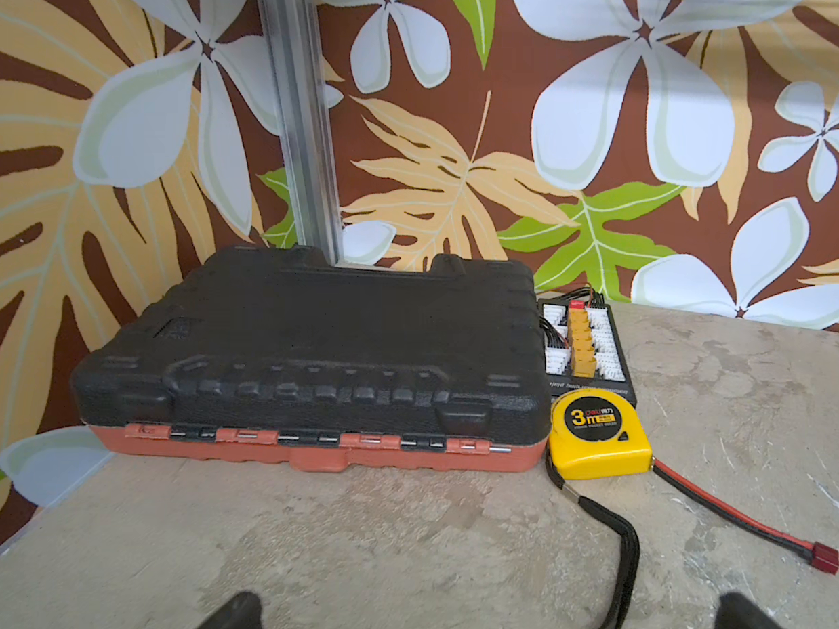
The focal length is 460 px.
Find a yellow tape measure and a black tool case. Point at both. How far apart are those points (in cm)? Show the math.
Yellow tape measure: pixel (596, 436), depth ≈ 27.3 cm
Black tool case: pixel (312, 355), depth ≈ 26.5 cm
Difference in the image plane ≈ 17.3 cm
Depth difference = 27.3 − 26.5 = 0.8 cm
Straight-line distance = √(difference in the image plane² + depth difference²) = √(17.3² + 0.8²) = 17.3 cm
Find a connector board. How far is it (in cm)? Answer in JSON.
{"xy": [586, 344], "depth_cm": 35.7}
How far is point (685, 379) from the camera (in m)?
0.367
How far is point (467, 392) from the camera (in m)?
0.247
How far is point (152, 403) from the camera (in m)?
0.243
